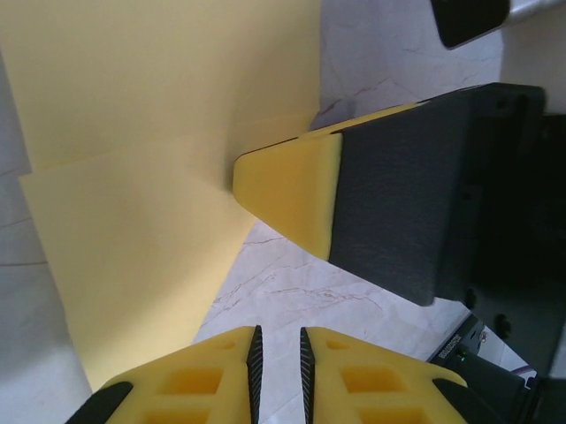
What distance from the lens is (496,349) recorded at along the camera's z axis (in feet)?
1.662

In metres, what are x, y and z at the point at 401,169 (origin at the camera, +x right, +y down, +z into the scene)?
(0.031, -0.011, 0.088)

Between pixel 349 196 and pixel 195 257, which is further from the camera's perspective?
pixel 195 257

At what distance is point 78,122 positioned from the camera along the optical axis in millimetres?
82

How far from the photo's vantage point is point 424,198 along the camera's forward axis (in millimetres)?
89

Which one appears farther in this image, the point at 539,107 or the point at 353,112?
the point at 353,112

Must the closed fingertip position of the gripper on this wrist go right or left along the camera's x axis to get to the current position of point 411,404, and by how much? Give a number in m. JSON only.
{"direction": "right", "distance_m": 0.021}

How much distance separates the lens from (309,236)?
0.093 metres

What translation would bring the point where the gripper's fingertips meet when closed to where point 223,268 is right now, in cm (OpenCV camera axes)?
(-2.0, -1.5, 3.2)

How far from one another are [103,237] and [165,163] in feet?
0.086

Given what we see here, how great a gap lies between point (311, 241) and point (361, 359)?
3.3cm

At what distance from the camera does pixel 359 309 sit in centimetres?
20.5

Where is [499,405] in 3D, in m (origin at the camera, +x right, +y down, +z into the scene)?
(0.196, 0.170, 0.305)

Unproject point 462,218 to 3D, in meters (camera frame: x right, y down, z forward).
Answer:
(0.050, 0.001, 0.094)

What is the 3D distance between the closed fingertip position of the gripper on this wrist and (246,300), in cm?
4.6

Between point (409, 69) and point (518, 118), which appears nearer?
point (518, 118)

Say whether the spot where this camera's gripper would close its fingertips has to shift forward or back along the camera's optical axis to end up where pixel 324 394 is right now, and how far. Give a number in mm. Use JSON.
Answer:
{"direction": "back", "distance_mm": 34}

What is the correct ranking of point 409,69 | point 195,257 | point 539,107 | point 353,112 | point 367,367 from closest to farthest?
point 367,367
point 539,107
point 195,257
point 353,112
point 409,69

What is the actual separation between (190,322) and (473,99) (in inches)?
4.29

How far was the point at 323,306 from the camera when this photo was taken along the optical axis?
0.581ft

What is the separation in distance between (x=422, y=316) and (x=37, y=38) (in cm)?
29.9

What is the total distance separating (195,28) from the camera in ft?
0.314

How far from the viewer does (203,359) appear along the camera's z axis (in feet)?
0.233

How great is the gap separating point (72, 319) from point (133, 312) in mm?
16

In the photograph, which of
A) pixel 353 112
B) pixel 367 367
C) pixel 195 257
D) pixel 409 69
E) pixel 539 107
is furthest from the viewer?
pixel 409 69

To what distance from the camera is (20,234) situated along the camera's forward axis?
3.14 inches

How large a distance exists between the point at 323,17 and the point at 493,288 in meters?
0.108
